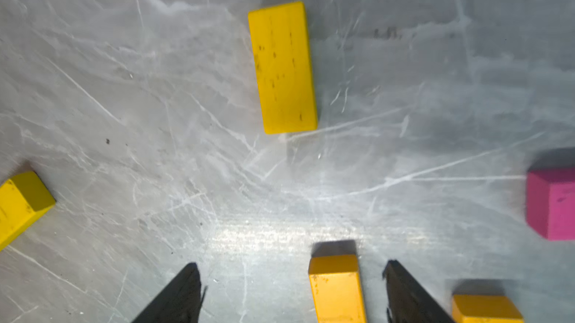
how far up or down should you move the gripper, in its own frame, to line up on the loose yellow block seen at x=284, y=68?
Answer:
Shift 0.060 meters up.
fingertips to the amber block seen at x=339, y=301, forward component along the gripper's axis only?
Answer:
About 0.028 meters, forward only.
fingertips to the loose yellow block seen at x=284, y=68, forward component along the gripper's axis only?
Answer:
About 0.065 meters, forward only.
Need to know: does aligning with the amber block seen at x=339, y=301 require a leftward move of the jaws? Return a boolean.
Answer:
false
